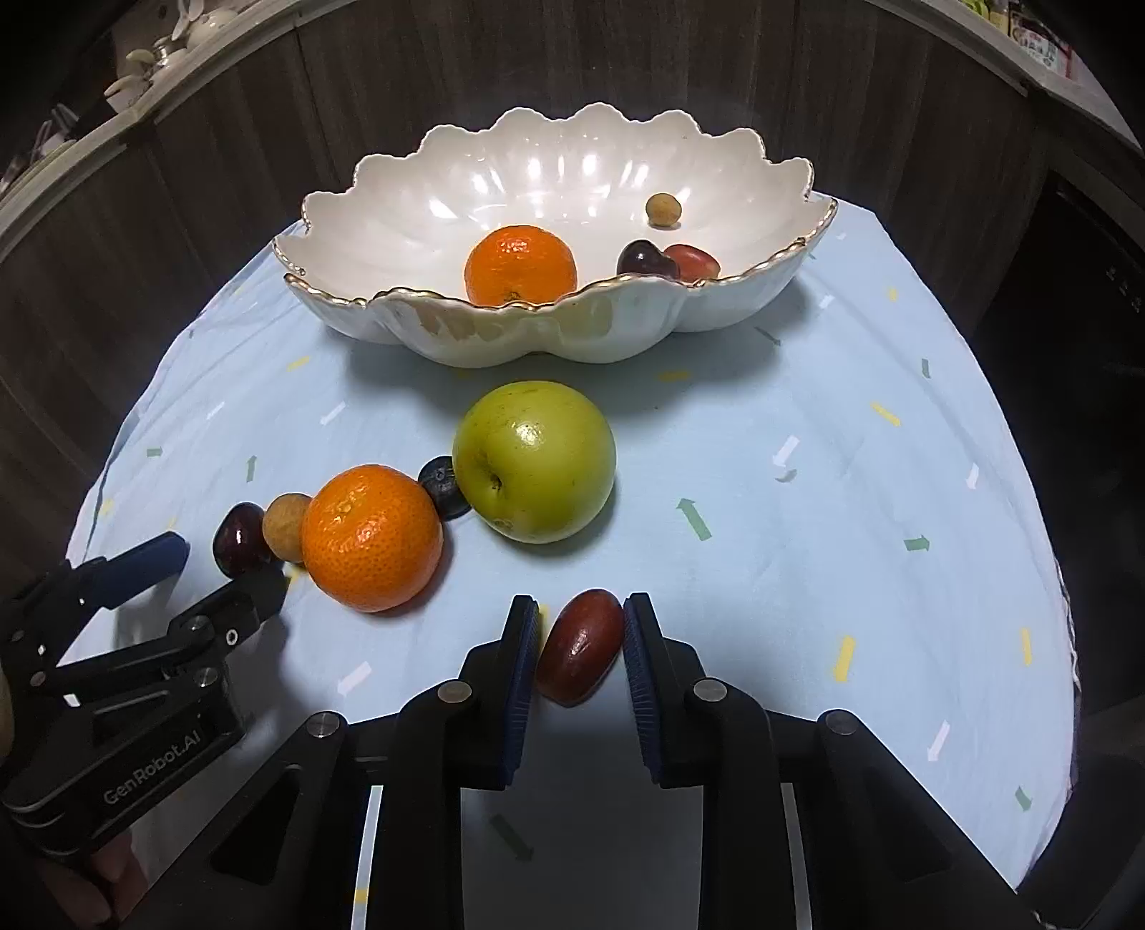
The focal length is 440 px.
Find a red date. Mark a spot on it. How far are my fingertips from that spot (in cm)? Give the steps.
Where the fingertips would meet: pixel (583, 614), depth ~ 12.9 cm
Red date: pixel (579, 647), depth ~ 10.8 cm
Forward = object depth - fingertip depth = 10.8 - 12.9 = -2.1 cm
Right of the fingertips ~ -0.1 cm
Down from the fingertips ~ 0.3 cm
Straight-line distance = sqrt(forward**2 + right**2 + down**2) = sqrt((-2.1)**2 + (-0.1)**2 + 0.3**2) = 2.1 cm
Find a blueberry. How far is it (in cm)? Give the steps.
Pixel: (439, 486)
Edges: (430, 460), (454, 519)
Size in the image = sqrt((454 - 430)**2 + (519 - 460)**2) = 64 px
True size ~ 2.2 cm
Distance from the camera = focal length * true size / size in the image = 440 * 2.2 / 64 = 15.1 cm
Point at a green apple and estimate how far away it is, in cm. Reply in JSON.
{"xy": [535, 461], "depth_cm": 11.3}
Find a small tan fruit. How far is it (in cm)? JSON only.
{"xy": [662, 211], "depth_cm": 22.7}
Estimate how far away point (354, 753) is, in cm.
6.4
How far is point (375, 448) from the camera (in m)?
0.165
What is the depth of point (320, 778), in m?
0.051
